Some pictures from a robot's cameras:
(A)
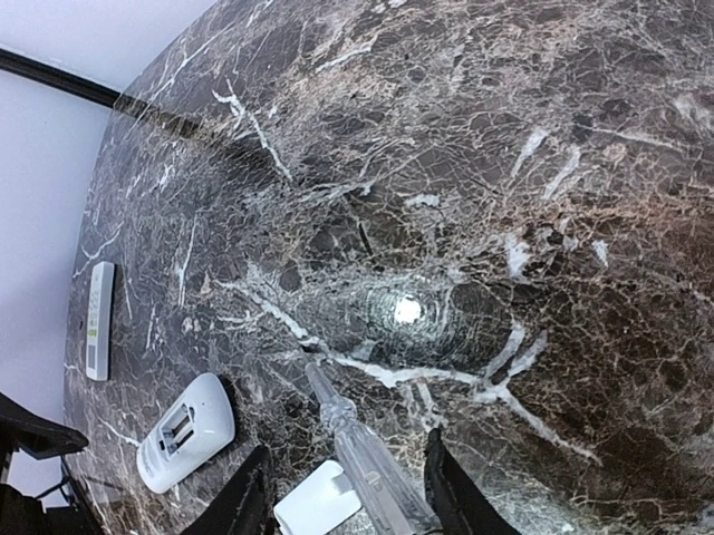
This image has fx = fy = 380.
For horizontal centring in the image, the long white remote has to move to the right.
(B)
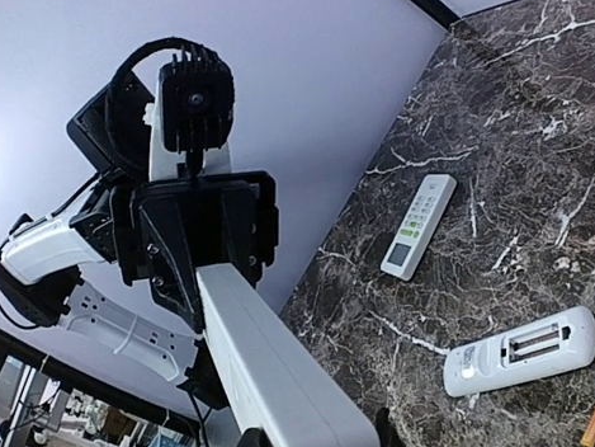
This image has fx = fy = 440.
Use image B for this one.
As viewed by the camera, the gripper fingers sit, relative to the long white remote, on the left.
